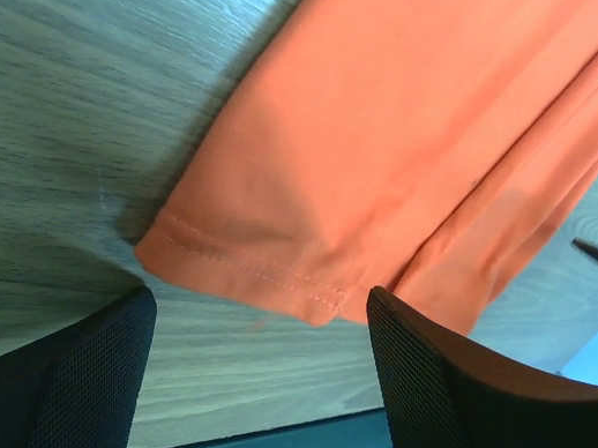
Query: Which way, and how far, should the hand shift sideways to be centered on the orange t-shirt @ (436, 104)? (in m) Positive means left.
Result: -0.065
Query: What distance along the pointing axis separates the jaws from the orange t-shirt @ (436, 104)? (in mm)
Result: 62
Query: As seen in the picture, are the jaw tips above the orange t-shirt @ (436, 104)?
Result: no
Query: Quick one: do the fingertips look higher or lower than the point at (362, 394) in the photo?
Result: higher
